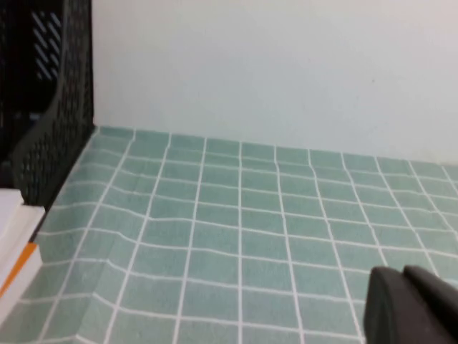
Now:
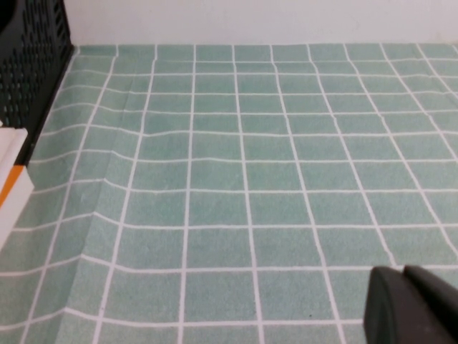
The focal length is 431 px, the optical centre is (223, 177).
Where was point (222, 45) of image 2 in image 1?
[231, 141]
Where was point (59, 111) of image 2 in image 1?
[72, 186]
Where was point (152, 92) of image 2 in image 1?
[161, 178]
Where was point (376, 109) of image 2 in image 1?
[367, 220]
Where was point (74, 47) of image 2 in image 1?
[95, 127]
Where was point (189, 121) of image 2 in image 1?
[193, 210]
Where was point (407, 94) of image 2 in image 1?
[397, 208]
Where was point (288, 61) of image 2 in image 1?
[289, 163]
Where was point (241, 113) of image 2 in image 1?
[242, 208]
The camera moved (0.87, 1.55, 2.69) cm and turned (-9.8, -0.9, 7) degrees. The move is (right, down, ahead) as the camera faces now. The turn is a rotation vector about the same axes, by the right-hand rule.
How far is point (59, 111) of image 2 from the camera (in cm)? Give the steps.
In image 1: (72, 186)
Lens distortion: small
Without the rotation = (72, 186) rotated by (9.8, 0.9, -7) degrees = (76, 130)
Shift in y = 130 - 111 = 19 px
Pixels from centre = 130 - 177 = -47 px
Depth = (focal length * move down - pixels from centre * move ahead) / shift = (431 * 1.55 - (-47) * 2.69) / 19 = (668.05 - (-126.43)) / 19 = 794.48 / 19 = 41.8 cm
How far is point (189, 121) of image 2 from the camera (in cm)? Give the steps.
In image 1: (193, 210)
Lens distortion: small
Without the rotation = (193, 210) rotated by (9.8, 0.9, -7) degrees = (200, 139)
Shift in y = 139 - 121 = 18 px
Pixels from centre = 139 - 177 = -38 px
Depth = (focal length * move down - pixels from centre * move ahead) / shift = (431 * 1.55 - (-38) * 2.69) / 18 = (668.05 - (-102.22)) / 18 = 770.27 / 18 = 42.8 cm
